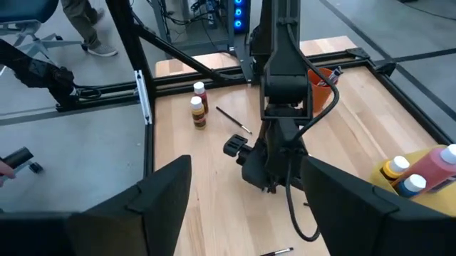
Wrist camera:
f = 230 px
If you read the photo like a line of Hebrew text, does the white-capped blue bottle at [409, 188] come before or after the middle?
Before

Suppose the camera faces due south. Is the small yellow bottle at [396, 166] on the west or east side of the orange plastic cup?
West

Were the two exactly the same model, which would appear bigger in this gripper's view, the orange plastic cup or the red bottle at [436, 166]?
The red bottle

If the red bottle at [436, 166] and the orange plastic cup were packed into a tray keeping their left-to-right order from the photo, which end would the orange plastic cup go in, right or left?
Left

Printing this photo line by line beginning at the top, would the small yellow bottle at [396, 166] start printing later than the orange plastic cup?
Yes

